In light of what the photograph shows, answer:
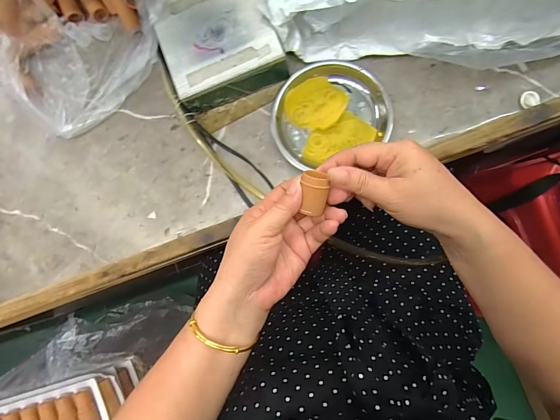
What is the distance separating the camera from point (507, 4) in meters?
0.37

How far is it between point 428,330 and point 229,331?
254 millimetres

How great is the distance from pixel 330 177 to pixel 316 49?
0.20 m

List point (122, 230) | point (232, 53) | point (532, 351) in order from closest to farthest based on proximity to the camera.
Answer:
1. point (532, 351)
2. point (232, 53)
3. point (122, 230)

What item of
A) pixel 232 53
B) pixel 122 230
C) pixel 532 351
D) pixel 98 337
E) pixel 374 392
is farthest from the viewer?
pixel 98 337

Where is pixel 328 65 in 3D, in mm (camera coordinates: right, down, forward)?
(55, -164, 384)

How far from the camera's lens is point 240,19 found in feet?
1.19

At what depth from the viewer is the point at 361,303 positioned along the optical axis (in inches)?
15.23

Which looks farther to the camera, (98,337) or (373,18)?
(98,337)

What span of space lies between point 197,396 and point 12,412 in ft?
1.45

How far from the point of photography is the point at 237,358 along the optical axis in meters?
0.28

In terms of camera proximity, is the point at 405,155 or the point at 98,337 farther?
the point at 98,337

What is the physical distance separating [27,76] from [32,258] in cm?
21.4

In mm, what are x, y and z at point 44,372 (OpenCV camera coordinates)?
(-424, 293, 607)

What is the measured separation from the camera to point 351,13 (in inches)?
15.13

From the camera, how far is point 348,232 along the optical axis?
505 mm

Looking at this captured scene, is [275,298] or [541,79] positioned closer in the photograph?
[275,298]

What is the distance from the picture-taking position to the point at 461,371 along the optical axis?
0.29 m

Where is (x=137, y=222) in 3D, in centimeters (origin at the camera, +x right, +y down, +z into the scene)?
(-17.2, 1.5, 40.6)

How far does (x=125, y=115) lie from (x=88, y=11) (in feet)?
0.45

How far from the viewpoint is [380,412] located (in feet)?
0.81

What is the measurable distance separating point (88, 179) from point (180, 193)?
0.12m

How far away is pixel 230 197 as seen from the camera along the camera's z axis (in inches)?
15.75
